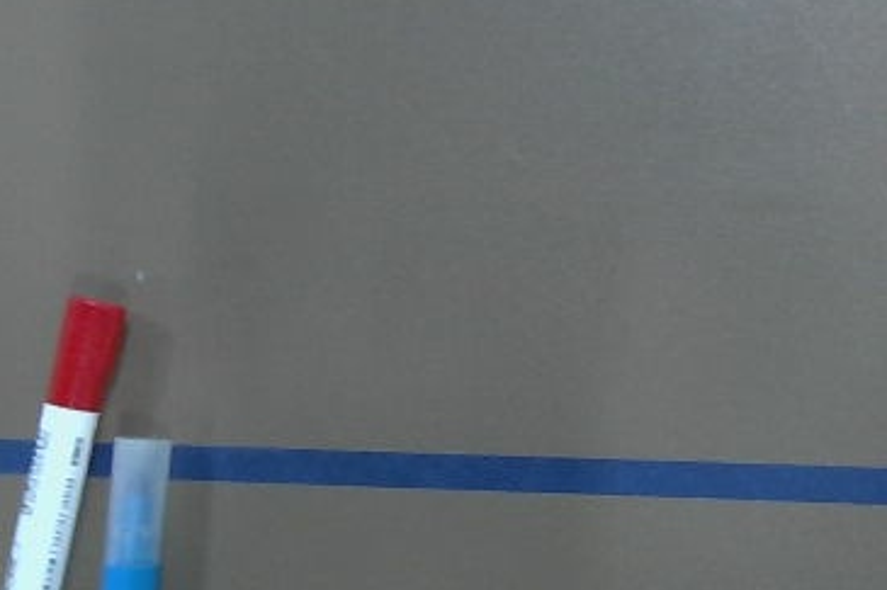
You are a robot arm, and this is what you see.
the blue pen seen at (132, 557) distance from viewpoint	30.9 centimetres
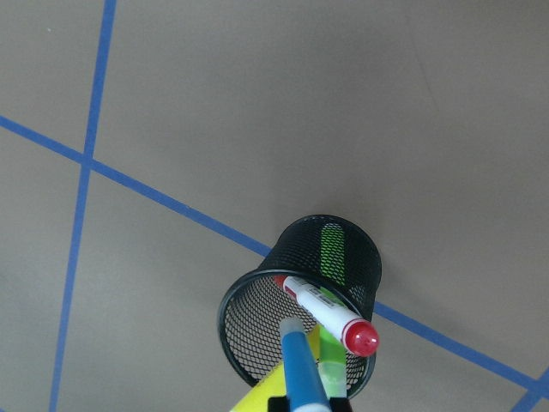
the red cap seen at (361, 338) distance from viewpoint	16.9 centimetres
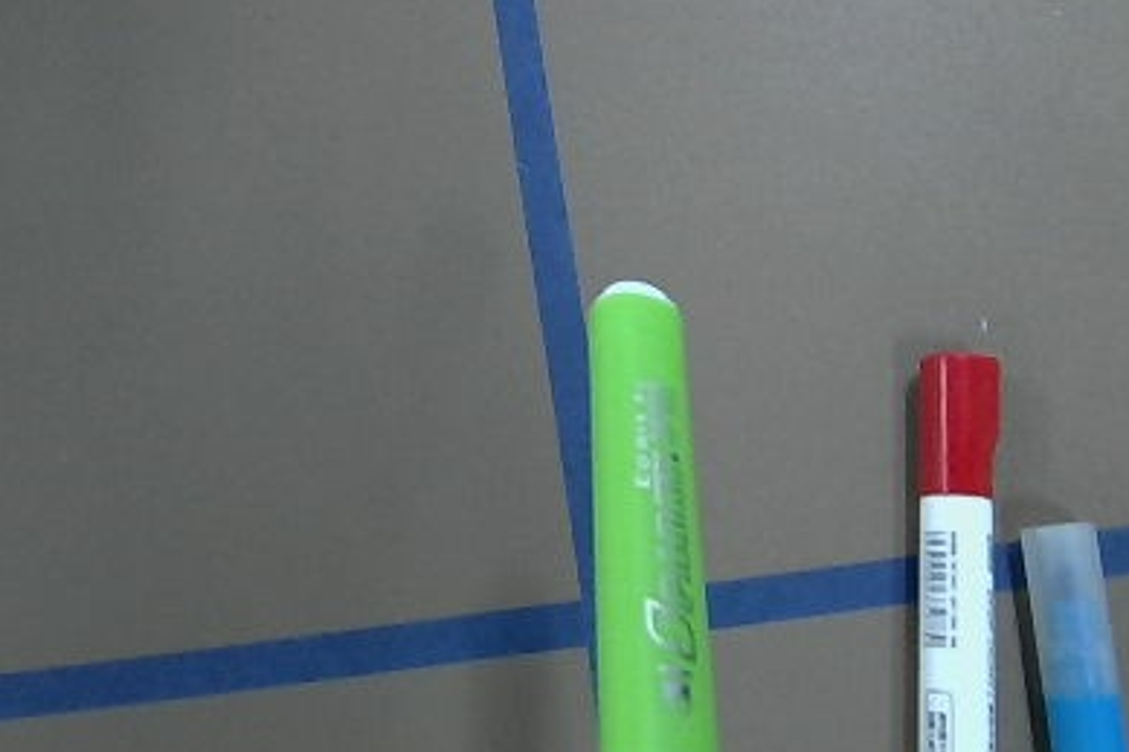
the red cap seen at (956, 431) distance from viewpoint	28.7 centimetres
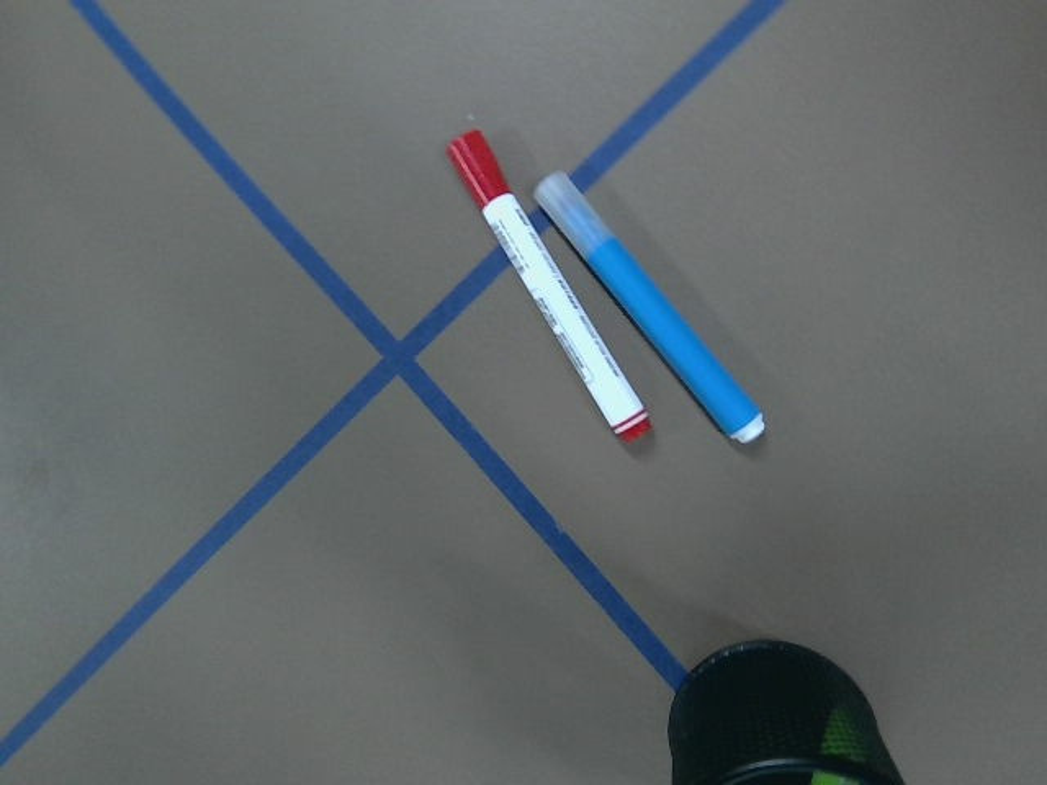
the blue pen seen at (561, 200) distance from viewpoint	30.3 centimetres
